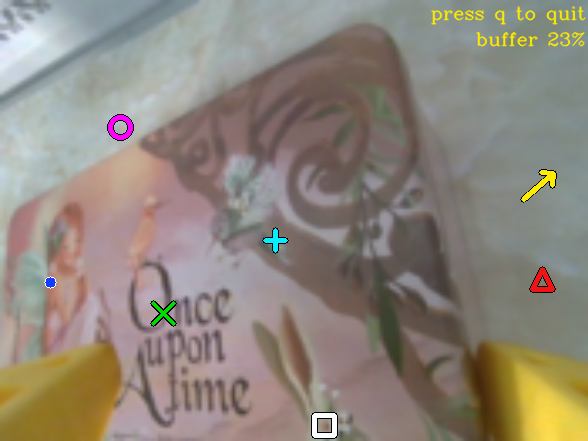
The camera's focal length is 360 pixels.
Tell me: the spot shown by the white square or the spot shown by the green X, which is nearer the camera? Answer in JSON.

{"answer": "spot shown by the white square"}

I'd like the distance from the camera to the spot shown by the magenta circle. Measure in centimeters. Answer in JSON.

{"answer_cm": 32.5}

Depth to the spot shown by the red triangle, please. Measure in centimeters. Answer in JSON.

{"answer_cm": 14.5}

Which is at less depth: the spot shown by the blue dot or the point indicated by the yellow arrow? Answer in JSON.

{"answer": "point indicated by the yellow arrow"}

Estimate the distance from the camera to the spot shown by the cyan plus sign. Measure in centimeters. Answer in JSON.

{"answer_cm": 11.1}

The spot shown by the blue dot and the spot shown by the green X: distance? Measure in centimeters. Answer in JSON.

{"answer_cm": 8.7}

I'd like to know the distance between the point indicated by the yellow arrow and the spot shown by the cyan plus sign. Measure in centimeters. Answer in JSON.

{"answer_cm": 12.2}

